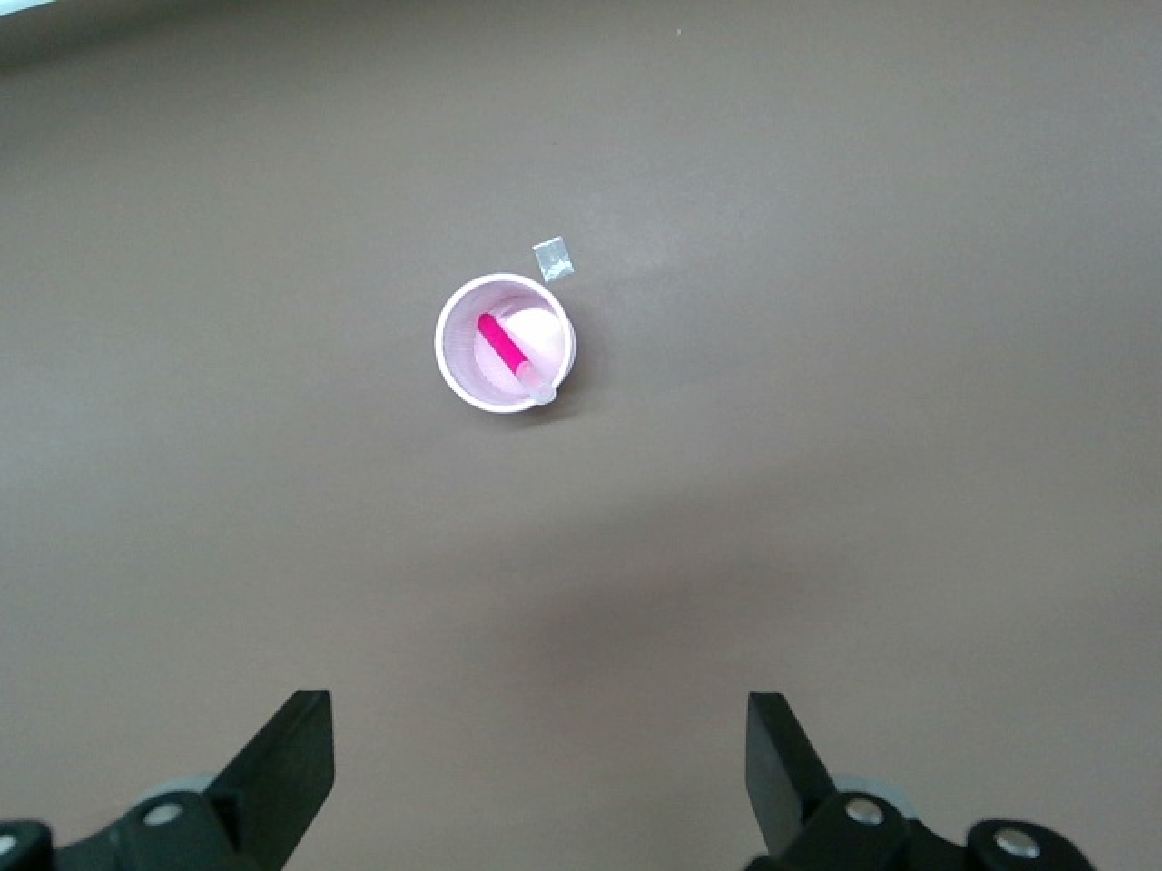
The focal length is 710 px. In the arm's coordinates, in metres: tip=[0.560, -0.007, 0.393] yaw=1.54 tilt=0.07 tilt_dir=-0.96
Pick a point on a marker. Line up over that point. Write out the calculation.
Marker: pixel (507, 351)
Spot straight below the gripper: (604, 454)
Error right in the image ≈ -0.068 m
Error up in the image ≈ 0.084 m
Image right, in the arm's axes = (cos(yaw), sin(yaw)) = (cos(1.54), sin(1.54)) = (0.031, 1.000)
Image up, in the arm's axes = (-sin(yaw), cos(yaw)) = (-1.000, 0.031)
Move = error right × image right + error up × image up = -0.068 × (0.031, 1.000) + 0.084 × (-1.000, 0.031) = (-0.086, -0.065) m
New position = tip + move = (0.560, -0.007) + (-0.086, -0.065) = (0.474, -0.072) m
Distance to move = √((-0.086)² + (-0.065)²) = 0.108 m
Lined up before the move (within 0.02 m)? 0.108 ≥ 0.02, so no
